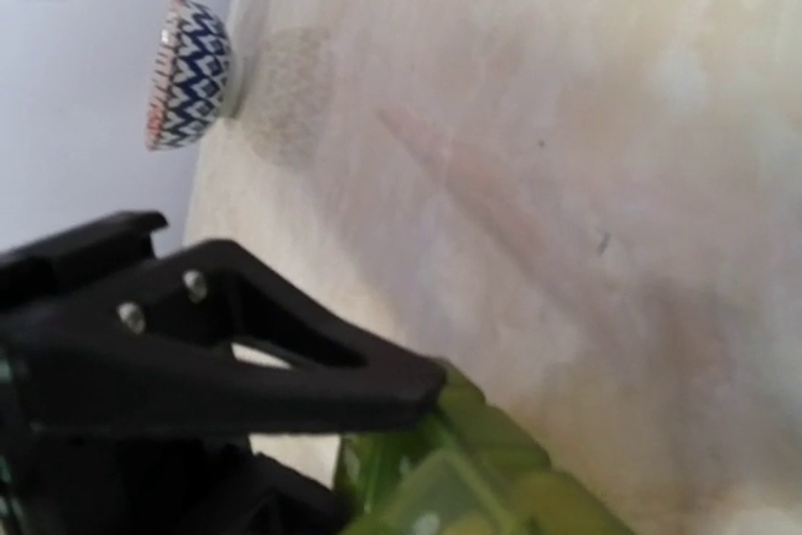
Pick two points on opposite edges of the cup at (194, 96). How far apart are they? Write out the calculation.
Physical size ~ 9.6 cm
Edges: (187, 145), (209, 9)
Apparent size = sqrt((209 - 187)**2 + (145 - 9)**2) = 138 px
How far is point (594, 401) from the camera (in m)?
0.154
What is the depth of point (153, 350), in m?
0.130
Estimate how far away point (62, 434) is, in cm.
13.4
